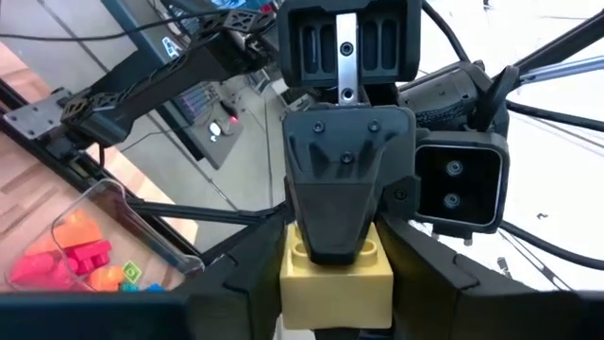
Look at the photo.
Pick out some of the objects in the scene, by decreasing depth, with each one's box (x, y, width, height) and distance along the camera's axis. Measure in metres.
1. black computer keyboard: [173, 83, 44, 41]; 1.045 m
2. clear plastic container: [5, 179, 199, 113]; 0.498 m
3. orange toy block: [88, 266, 37, 26]; 0.467 m
4. pink toy block: [66, 241, 45, 21]; 0.457 m
5. orange toy block: [25, 219, 78, 37]; 0.450 m
6. orange toy block: [9, 253, 46, 31]; 0.402 m

